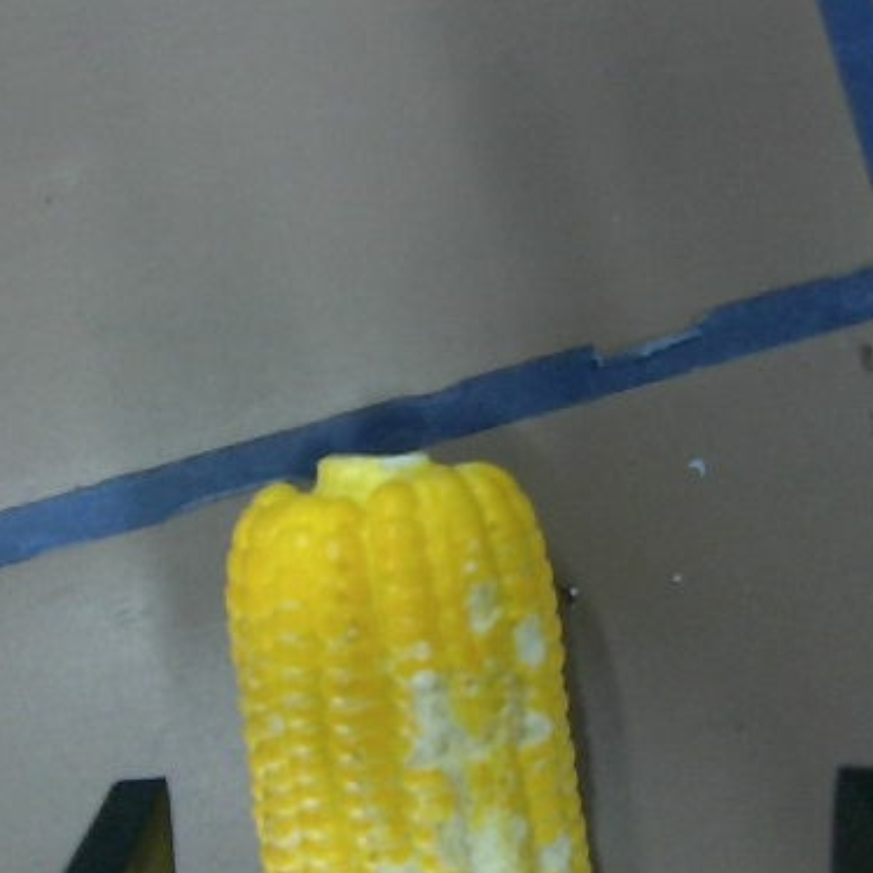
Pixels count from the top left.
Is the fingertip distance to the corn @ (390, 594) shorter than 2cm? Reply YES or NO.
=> NO
